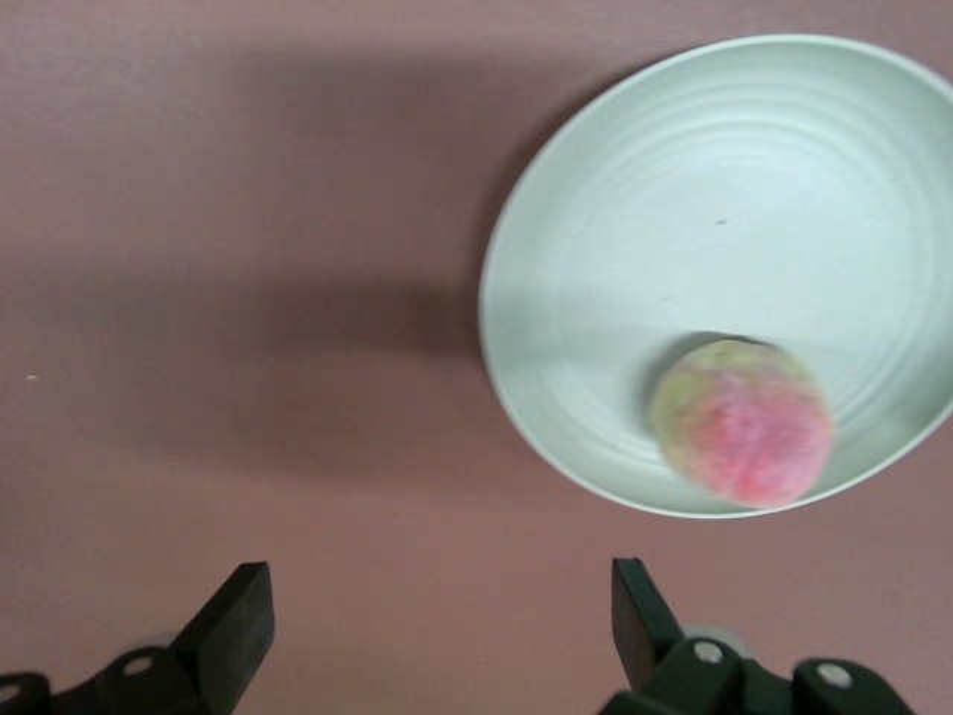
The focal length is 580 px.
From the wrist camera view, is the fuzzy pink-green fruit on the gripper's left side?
no
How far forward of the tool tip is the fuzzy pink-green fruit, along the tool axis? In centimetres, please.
around 7.5 cm
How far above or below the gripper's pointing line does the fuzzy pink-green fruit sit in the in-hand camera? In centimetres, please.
up 2.4 cm
